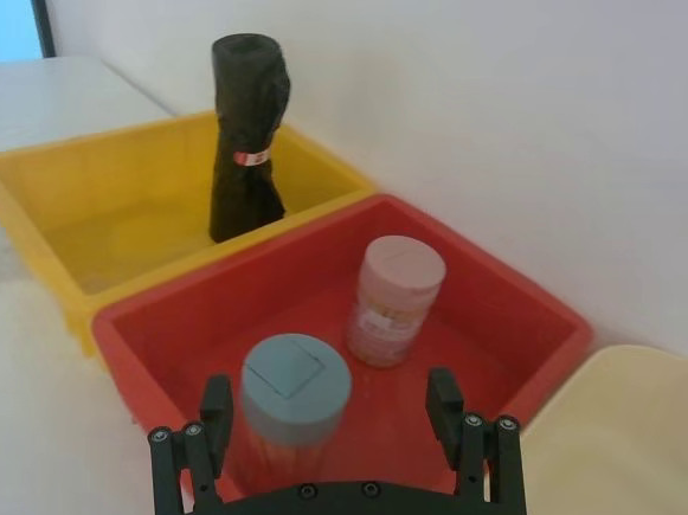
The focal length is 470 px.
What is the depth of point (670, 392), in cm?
26.9
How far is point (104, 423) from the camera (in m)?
0.267
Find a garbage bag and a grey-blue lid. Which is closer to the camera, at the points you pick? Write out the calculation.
Garbage bag: pixel (252, 83), depth ≈ 29.0 cm
Grey-blue lid: pixel (297, 378), depth ≈ 20.6 cm
Depths: 20.6 < 29.0
Closer to the camera: grey-blue lid
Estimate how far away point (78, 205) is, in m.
0.378
